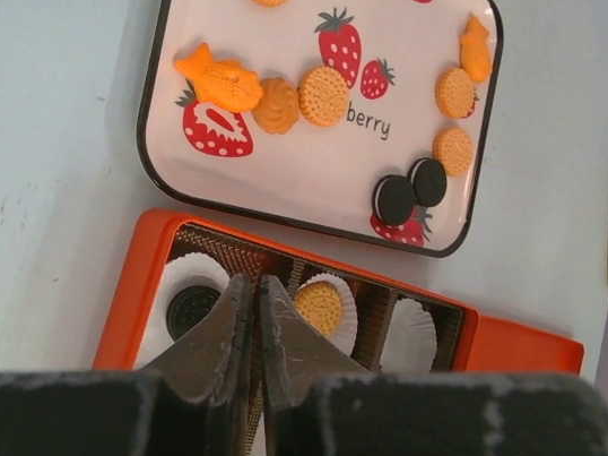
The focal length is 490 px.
Hand placement for shoving the golden cookie at 322,92 toward the gripper: left or right side of it, from the camera's view?
right
If a banner gradually covered the image from the bottom up, which of the golden cookie at 322,92 or the black cookie at 392,203 would be hidden first?
the black cookie
